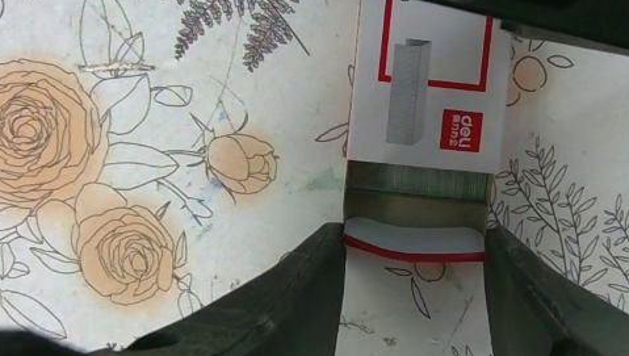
[request] By how much does the camera's distance to the spot at <26, 126> exceed its distance to the spot at <500, 321>? (Unit: m)
[reply] Around 0.054 m, I think.
[request] how far away is the spot at <395, 314> from the camera in this shot
(Unit: m)
[reply] Around 0.154 m.
[request] Could you estimate how far the spot at <217, 61> is from the camera? (Unit: m)
[reply] Roughly 0.157 m from the viewpoint.
[request] How far into the scene is the spot at <296, 40>, counting from the camera? (Unit: m)
[reply] About 0.154 m.
[request] How far is the spot at <67, 176> from where the picture was taken? (Unit: m)
[reply] The camera is 0.165 m from the spot at <67, 176>.
[request] The spot at <418, 181> is how far from the camera? (Unit: m)
[reply] I'd estimate 0.144 m.
